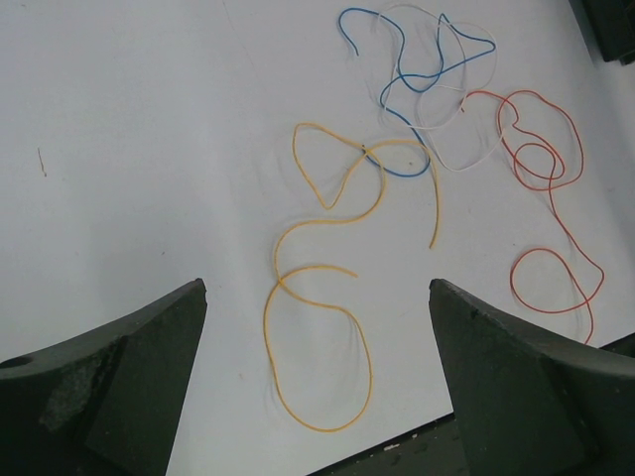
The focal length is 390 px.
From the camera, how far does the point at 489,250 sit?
0.41 meters

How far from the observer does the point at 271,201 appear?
360 mm

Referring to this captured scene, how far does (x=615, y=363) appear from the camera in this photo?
0.230ft

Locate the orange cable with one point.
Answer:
(327,221)

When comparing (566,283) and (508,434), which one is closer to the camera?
(508,434)

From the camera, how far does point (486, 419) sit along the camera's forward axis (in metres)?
0.10

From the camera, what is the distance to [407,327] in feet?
1.22

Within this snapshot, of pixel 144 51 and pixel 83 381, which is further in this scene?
pixel 144 51

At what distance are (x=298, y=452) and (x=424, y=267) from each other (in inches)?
8.12

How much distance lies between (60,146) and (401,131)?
318mm

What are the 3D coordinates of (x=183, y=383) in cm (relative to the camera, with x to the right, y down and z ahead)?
(-4.5, 4.6, 12.6)

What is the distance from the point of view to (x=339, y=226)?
37.3 centimetres

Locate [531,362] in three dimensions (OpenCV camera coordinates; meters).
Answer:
(0.043, 0.025, 0.078)

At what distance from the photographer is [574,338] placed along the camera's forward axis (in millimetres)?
420

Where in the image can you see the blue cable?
[422, 79]

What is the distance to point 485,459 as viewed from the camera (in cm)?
10.0

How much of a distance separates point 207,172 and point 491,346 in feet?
1.00

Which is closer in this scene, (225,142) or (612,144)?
(225,142)

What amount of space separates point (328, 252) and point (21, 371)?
0.999ft
